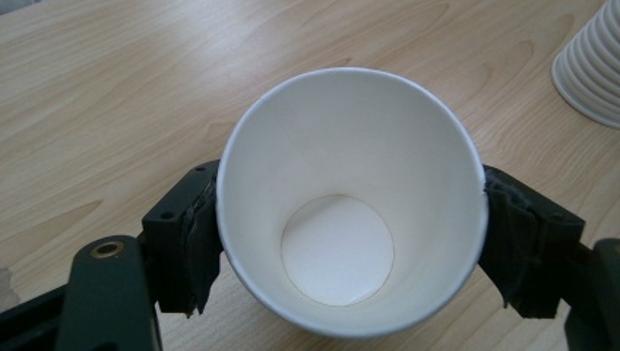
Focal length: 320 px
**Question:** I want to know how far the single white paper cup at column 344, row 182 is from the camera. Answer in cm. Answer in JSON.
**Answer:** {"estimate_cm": 14.3}

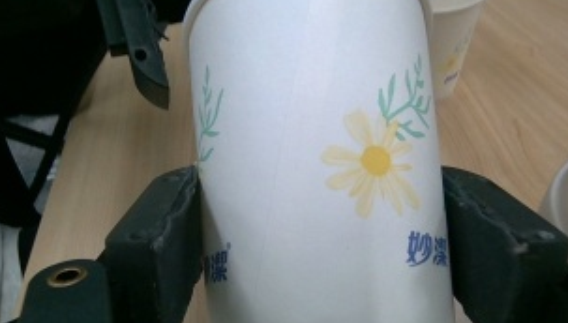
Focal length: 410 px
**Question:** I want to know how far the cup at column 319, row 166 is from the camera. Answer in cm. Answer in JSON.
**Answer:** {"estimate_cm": 6.8}

